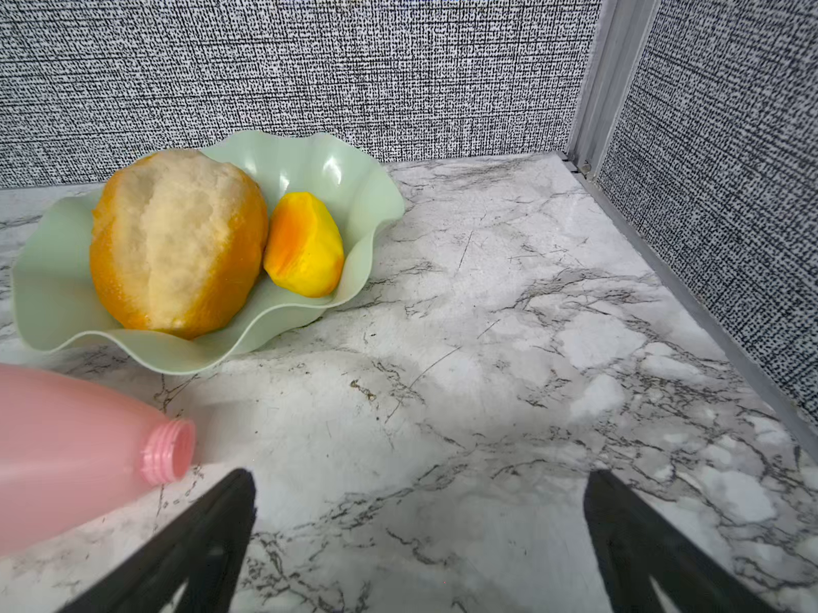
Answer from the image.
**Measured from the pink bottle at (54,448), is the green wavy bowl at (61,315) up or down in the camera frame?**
Up.

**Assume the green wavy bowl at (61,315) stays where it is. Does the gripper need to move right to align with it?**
No.

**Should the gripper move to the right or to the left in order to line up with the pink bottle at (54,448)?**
Left.

